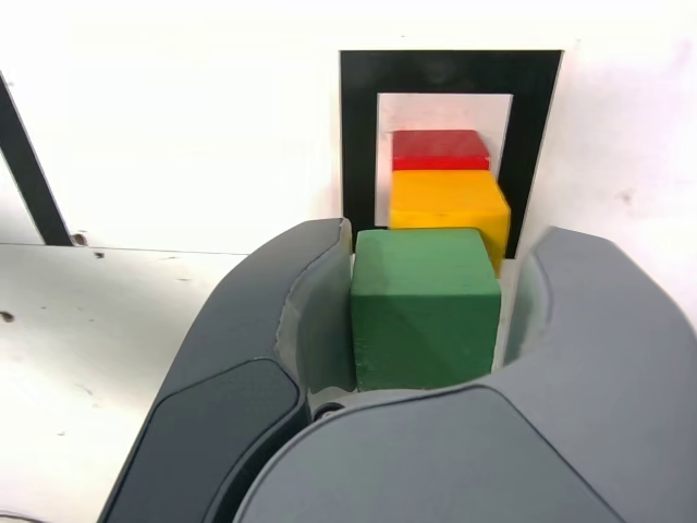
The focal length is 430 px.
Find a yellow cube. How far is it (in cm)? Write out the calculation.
Position in the image: (449, 208)
Opposite edges: (390, 222), (509, 222)
Apparent span = 509 - 390 = 119 px
Actual span: about 3.9 cm
Distance from the camera = focal length * actual span / apparent span = 430 * 3.9 / 119 = 14.1 cm
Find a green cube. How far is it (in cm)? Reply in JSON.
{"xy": [426, 305], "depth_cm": 11.4}
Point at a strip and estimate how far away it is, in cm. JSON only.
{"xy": [27, 165], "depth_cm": 23.7}
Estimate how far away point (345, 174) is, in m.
0.22
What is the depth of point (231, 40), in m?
0.19
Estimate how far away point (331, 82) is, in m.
0.20
